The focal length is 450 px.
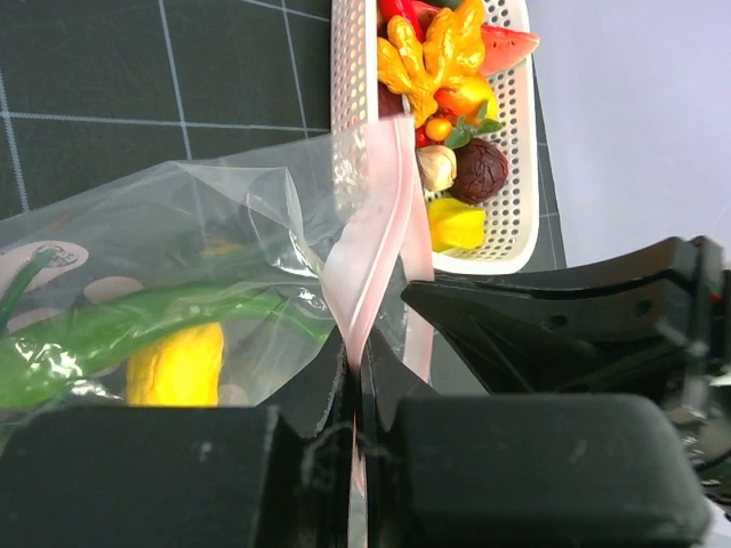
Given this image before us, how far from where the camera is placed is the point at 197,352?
0.948 feet

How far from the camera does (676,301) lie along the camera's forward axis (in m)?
0.152

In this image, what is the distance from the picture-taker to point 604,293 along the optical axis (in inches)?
6.99

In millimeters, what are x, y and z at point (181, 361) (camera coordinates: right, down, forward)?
(-116, 53, 280)

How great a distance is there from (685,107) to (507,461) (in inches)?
29.40

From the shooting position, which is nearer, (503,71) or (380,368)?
(380,368)

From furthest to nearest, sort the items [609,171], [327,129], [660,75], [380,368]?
[609,171] > [660,75] > [327,129] > [380,368]

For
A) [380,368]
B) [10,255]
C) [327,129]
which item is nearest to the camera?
[380,368]

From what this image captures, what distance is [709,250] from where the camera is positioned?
170 mm

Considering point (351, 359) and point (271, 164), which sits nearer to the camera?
point (351, 359)

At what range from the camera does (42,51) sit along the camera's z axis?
0.274 meters

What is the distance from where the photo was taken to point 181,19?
332 mm

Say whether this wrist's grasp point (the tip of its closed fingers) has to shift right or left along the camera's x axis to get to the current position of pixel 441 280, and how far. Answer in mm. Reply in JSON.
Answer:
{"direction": "right", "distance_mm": 40}

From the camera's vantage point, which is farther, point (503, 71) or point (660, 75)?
point (660, 75)

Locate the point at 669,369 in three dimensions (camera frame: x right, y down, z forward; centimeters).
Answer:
(10.4, 3.2, 15.2)

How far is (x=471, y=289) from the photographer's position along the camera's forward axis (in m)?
0.209

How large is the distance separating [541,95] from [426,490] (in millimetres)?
811

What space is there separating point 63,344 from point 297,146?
9.11 inches

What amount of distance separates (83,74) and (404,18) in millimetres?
270

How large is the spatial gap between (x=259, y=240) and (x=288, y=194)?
1.90 inches

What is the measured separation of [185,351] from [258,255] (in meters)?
0.099

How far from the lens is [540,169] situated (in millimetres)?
672

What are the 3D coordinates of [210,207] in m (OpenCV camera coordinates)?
(-0.118, -0.052, 0.338)

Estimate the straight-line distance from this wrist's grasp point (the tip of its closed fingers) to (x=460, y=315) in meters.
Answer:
0.082

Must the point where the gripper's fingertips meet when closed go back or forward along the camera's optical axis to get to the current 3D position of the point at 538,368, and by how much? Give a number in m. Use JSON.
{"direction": "forward", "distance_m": 0.057}

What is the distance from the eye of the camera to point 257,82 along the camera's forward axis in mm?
370

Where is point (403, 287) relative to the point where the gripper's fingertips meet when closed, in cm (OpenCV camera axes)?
(2.3, -1.3, 8.8)
